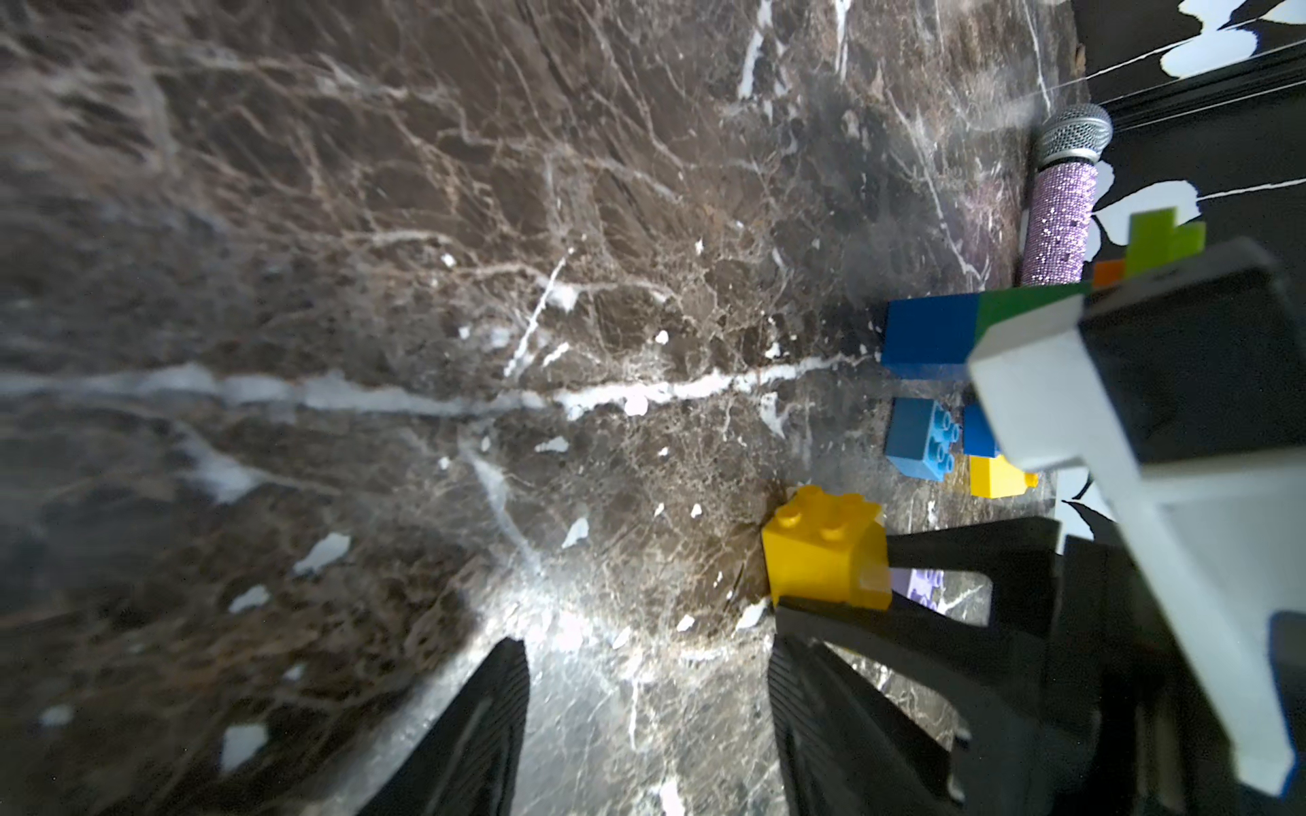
Q1. If you reflected this image in a mirror held along its bottom edge, would the reflection show the marble @ x=392, y=242 to the right or left of the yellow brick @ x=823, y=536?
A1. left

Q2. A laser rangefinder at the camera fires one pulse that strikes both the marble @ x=392, y=242 and the yellow brick @ x=823, y=536. Does the reflection off the marble @ x=392, y=242 come back earlier?
A2. yes

Q3. If a person described the microphone @ x=1072, y=143 as being to the left of the yellow brick @ x=823, y=536 here, did they get it right?
A3. no

Q4. If a tool must reach the marble @ x=392, y=242 from the side not facing the microphone @ x=1072, y=143, is that left or right, from the camera's view?
A4. left

Q5. Sorting items by how far they are from the camera, closest first, does the marble @ x=392, y=242 come after the microphone @ x=1072, y=143?
A5. no

